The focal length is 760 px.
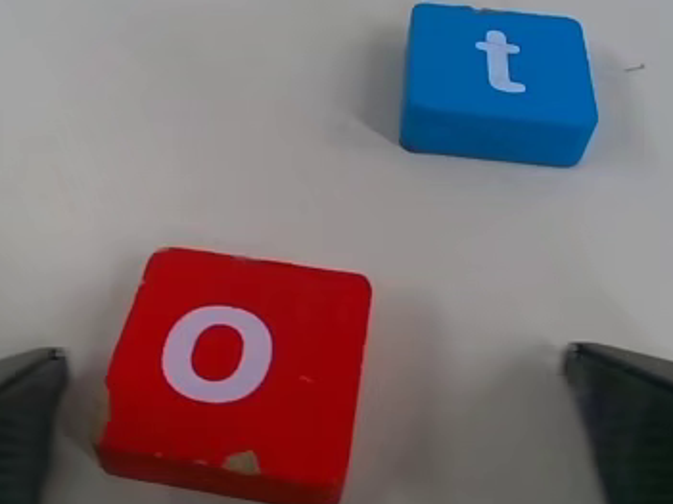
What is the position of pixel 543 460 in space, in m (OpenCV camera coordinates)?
(0.027, 0.027, 0.098)

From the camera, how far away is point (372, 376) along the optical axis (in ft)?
0.34

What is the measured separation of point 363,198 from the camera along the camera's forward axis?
4.84 inches

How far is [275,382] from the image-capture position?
93mm

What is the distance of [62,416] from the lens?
97mm

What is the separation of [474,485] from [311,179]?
0.06 meters

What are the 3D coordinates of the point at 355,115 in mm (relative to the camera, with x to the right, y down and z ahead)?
(3, -23, 135)

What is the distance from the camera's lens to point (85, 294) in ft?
0.36

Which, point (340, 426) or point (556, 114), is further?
point (556, 114)

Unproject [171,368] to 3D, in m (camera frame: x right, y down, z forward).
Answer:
(-0.021, 0.015, 0.093)

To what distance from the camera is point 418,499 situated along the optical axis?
94 millimetres

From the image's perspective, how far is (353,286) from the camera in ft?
0.34

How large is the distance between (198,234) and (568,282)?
56 millimetres

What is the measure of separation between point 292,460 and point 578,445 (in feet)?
0.13

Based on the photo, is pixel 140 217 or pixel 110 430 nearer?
pixel 110 430

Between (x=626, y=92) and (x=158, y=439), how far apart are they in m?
0.10

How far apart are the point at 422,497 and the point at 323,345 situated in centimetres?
2.3

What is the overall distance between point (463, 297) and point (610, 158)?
40mm

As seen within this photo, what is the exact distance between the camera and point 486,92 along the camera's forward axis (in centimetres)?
12.7

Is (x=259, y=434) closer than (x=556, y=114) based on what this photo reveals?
Yes

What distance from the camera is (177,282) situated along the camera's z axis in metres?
0.10
